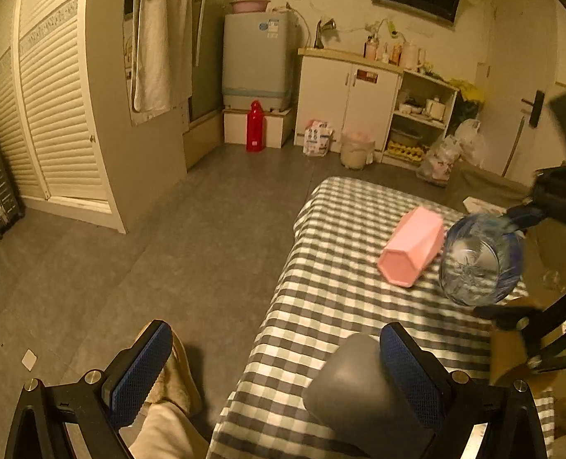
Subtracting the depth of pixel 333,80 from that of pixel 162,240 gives -1.9 feet.
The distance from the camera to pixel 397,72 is 4.7 feet.
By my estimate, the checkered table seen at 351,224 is 1.1 feet from the camera.
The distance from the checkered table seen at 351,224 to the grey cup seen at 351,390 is 0.8 feet.
